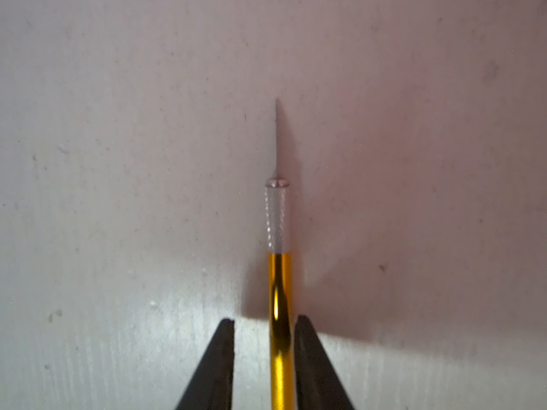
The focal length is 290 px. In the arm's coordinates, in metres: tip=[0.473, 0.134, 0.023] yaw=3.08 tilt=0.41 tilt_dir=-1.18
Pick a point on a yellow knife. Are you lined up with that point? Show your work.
Yellow knife: at (280, 282)
Going straight down, the gripper lands at: (271, 324)
Gap right in the image ≈ 0.003 m
Gap up in the image ≈ 0.014 m
Image right, in the arm's axes = (cos(yaw), sin(yaw)) = (cos(3.08), sin(3.08)) = (-0.998, 0.062)
Image up, in the arm's axes = (-sin(yaw), cos(yaw)) = (-0.062, -0.998)
Move = gap right * image right + gap up * image up = 0.003 * (-0.998, 0.062) + 0.014 * (-0.062, -0.998) = (-0.004, -0.014) m
New position = tip + move = (0.473, 0.134) + (-0.004, -0.014) = (0.469, 0.120) m
Distance to move = sqrt((-0.004)^2 + (-0.014)^2) = 0.015 m
Lined up (within 0.02 m)? 0.015 < 0.02, so yes
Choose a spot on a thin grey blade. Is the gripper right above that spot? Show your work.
Thin grey blade: at (277, 136)
Going straight down, the gripper lands at: (271, 324)
Gap right in the image ≈ 0.001 m
Gap up in the image ≈ 0.059 m
Image right, in the arm's axes = (cos(yaw), sin(yaw)) = (cos(3.08), sin(3.08)) = (-0.998, 0.062)
Image up, in the arm's axes = (-sin(yaw), cos(yaw)) = (-0.062, -0.998)
Move = gap right * image right + gap up * image up = 0.001 * (-0.998, 0.062) + 0.059 * (-0.062, -0.998) = (-0.005, -0.059) m
New position = tip + move = (0.473, 0.134) + (-0.005, -0.059) = (0.468, 0.075) m
Distance to move = sqrt((-0.005)^2 + (-0.059)^2) = 0.059 m
Lined up (within 0.02 m)? 0.059 >= 0.02, so no
